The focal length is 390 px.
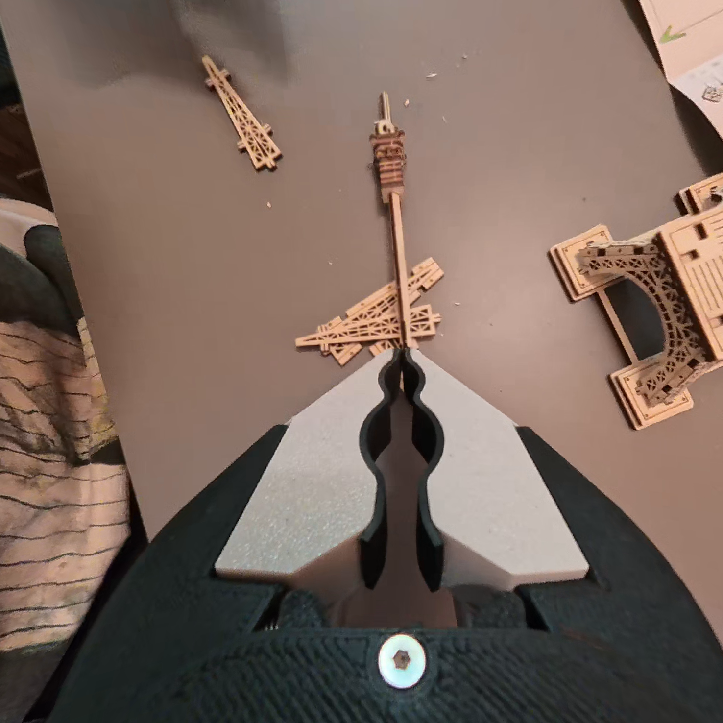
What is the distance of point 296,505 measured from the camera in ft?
0.244

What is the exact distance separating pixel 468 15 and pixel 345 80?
0.063m

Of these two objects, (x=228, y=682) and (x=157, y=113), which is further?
(x=157, y=113)

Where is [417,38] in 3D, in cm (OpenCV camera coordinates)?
(2.7, -14.5, 18.8)

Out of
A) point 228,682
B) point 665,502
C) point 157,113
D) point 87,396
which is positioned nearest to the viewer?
point 228,682

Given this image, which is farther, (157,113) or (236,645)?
(157,113)

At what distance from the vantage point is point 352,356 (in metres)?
0.173

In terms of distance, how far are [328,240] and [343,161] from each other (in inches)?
1.45

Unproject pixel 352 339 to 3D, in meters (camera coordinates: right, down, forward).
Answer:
(-0.002, -0.008, 0.170)

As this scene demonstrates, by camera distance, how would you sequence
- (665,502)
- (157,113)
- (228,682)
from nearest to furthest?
(228,682) → (665,502) → (157,113)

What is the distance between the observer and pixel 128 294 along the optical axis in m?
0.192

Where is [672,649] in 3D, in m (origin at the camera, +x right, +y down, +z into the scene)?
(0.043, 0.040, 0.048)

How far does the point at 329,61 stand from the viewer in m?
0.193

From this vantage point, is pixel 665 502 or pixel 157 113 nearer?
pixel 665 502

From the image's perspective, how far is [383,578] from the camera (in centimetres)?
15.9

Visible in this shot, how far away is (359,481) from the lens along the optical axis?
0.258 feet

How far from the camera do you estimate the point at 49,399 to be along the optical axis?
216 millimetres

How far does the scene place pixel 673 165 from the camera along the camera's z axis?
16.3 centimetres

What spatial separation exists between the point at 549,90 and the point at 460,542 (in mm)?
199

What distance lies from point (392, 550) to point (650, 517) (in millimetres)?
107

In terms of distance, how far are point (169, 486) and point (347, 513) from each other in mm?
135

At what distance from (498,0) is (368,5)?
0.195 ft

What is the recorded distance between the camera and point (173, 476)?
0.178 meters
